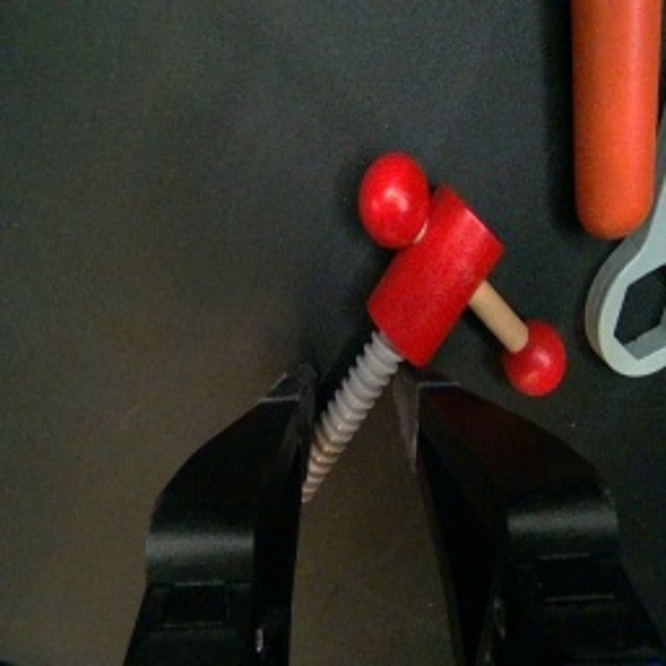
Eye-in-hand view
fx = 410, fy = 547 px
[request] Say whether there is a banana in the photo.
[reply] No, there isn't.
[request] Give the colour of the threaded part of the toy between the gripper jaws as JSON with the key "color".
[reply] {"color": "grey"}
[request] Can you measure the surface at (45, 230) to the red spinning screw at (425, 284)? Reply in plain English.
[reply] The Euclidean distance from the surface at (45, 230) to the red spinning screw at (425, 284) measures 0.111 m.
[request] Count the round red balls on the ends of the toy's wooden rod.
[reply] Two balls.
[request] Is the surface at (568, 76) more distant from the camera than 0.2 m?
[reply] nope
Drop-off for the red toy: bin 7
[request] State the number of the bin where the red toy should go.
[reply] The red toy should go in bin 7.
